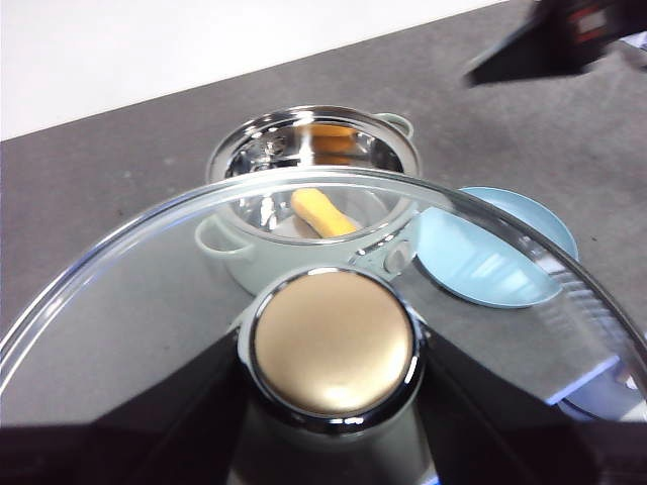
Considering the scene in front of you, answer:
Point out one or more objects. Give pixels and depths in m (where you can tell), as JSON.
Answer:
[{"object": "corn", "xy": [321, 212], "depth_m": 0.484}, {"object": "steamer", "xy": [234, 266]}, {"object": "glass lid", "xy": [152, 272]}, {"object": "plate", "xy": [486, 268], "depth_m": 0.566}]

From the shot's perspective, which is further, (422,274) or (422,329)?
(422,274)

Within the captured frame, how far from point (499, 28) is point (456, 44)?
5.10 inches

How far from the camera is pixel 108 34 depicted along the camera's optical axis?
746mm

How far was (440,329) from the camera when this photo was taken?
0.52 meters

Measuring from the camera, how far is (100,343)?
1.681ft

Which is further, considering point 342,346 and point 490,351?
point 490,351

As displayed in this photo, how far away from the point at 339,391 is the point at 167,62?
868 millimetres

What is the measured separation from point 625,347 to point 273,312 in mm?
113

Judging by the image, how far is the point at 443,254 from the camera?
0.58 metres

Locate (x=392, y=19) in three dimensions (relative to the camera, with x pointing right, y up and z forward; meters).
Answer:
(0.134, 0.488, 1.005)

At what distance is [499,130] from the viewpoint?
767 millimetres

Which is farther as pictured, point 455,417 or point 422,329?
point 422,329

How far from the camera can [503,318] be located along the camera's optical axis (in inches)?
20.63

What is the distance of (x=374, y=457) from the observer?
0.338ft

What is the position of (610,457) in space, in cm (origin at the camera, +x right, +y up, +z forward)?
(3.2, -2.4, 5.2)

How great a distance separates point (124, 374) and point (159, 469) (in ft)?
1.53

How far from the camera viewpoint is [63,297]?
156 mm
